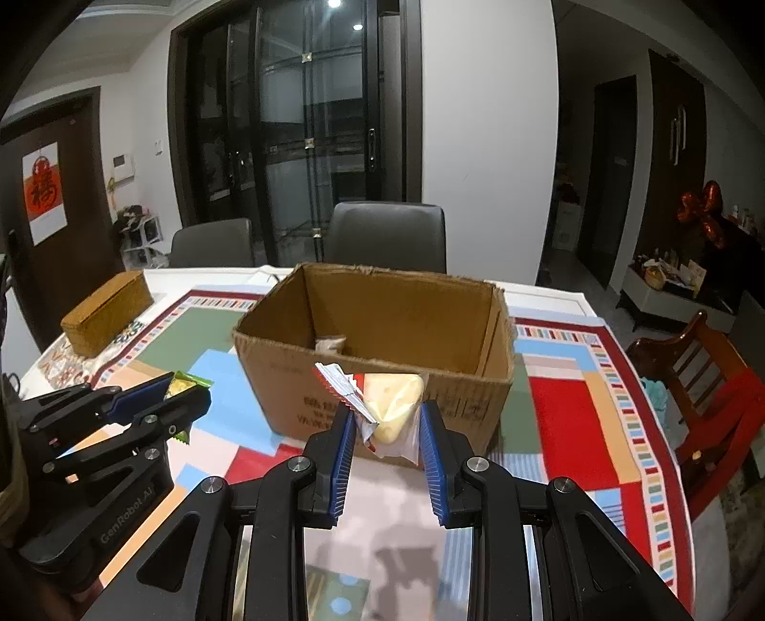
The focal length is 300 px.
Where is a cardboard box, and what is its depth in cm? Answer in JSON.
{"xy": [447, 328], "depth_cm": 34.2}
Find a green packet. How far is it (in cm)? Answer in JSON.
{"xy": [181, 380], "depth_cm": 14.5}
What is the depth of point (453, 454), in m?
0.081
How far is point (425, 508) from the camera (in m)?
0.249
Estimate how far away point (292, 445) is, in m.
0.307
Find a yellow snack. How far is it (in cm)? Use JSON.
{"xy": [391, 395], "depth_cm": 12.0}
